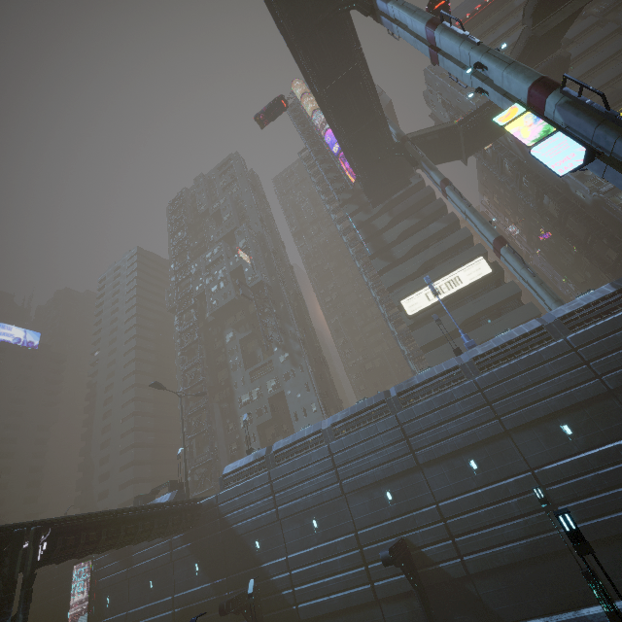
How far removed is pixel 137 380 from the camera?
64188 millimetres

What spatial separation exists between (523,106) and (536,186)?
97.6 feet

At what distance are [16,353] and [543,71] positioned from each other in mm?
111902

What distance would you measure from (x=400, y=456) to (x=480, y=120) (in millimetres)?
37359

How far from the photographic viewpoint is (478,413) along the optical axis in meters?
20.6

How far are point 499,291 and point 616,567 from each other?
2406cm

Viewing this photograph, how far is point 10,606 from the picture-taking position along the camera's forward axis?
53.9 ft

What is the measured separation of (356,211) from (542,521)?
41.8 meters

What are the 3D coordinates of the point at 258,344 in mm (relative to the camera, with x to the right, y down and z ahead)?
(-9090, 5754, 53375)

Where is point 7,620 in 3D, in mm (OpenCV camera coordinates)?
(-15732, 16034, 16109)

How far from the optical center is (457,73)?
58.2 feet

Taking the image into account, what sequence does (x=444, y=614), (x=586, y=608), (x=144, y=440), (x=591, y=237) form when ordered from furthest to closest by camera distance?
(x=144, y=440), (x=591, y=237), (x=444, y=614), (x=586, y=608)

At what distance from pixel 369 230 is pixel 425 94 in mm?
32830

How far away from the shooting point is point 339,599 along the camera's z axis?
67.4 feet

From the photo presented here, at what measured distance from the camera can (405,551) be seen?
1911cm

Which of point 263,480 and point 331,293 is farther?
point 331,293

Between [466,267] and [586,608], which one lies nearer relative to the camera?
[586,608]

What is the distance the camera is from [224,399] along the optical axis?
50.3 metres

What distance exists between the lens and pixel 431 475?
2075 cm

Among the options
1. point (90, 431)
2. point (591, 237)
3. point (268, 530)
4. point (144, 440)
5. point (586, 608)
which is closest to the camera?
point (586, 608)

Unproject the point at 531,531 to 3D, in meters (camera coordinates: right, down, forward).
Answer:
(12.28, 12.28, 17.34)

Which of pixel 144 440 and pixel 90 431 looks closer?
pixel 144 440

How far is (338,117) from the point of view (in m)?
33.7
